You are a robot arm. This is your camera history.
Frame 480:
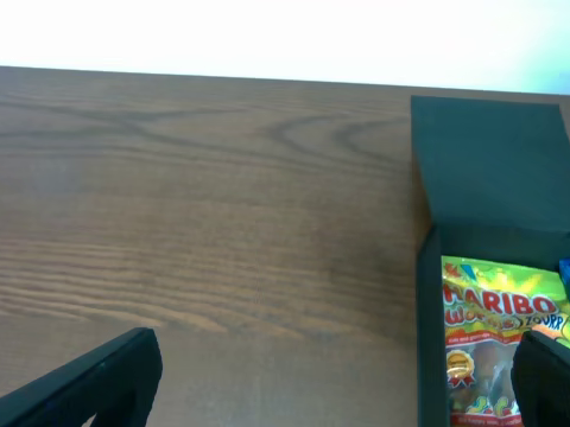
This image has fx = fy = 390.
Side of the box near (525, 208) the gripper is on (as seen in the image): left
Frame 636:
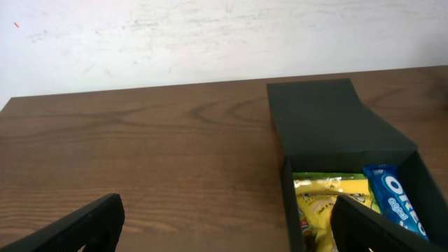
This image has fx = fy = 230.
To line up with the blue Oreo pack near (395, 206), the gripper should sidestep right.
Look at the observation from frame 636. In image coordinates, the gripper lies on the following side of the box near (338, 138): left.
